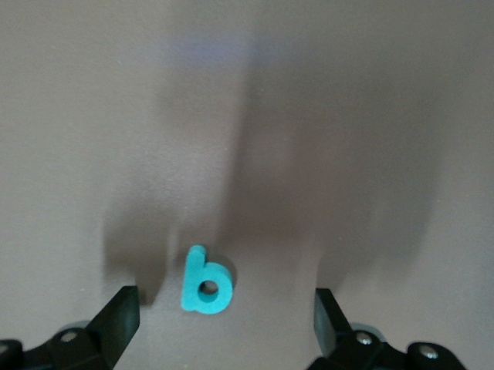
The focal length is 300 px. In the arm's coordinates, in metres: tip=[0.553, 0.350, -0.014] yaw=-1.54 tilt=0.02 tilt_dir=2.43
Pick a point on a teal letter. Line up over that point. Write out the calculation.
Teal letter: pixel (201, 271)
Spot straight below the gripper: (229, 294)
Offset right in the picture ≈ -0.011 m
Offset up in the picture ≈ 0.019 m
Picture right, in the arm's axes = (cos(yaw), sin(yaw)) = (cos(-1.54), sin(-1.54)) = (0.031, -1.000)
Picture up, in the arm's axes = (-sin(yaw), cos(yaw)) = (1.000, 0.031)
Move = offset right × picture right + offset up × picture up = -0.011 × (0.031, -1.000) + 0.019 × (1.000, 0.031) = (0.019, 0.012) m
Target = tip + move = (0.553, 0.350) + (0.019, 0.012) = (0.572, 0.362) m
Distance to move = √(0.019² + 0.012²) = 0.022 m
Lined up already (within 0.02 m)? 0.022 ≥ 0.02, so no
